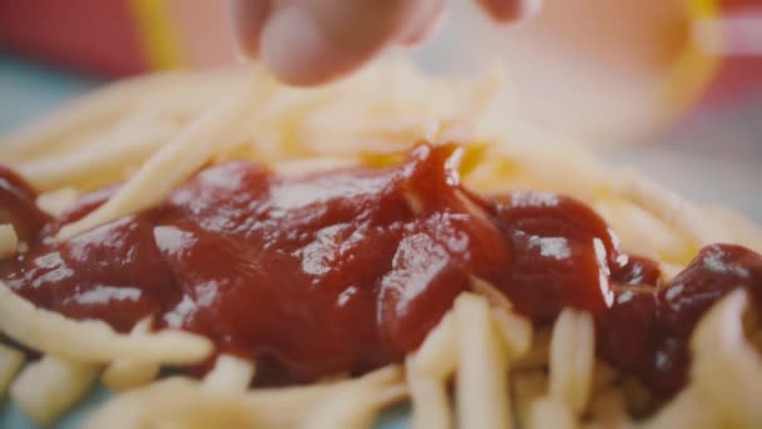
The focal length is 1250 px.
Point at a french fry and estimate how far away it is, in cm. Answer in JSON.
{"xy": [52, 388], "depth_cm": 23.1}
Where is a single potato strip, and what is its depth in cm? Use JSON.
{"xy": [171, 163], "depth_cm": 25.9}
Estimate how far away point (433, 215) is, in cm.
24.9
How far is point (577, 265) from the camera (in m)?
0.238
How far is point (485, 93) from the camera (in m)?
0.273
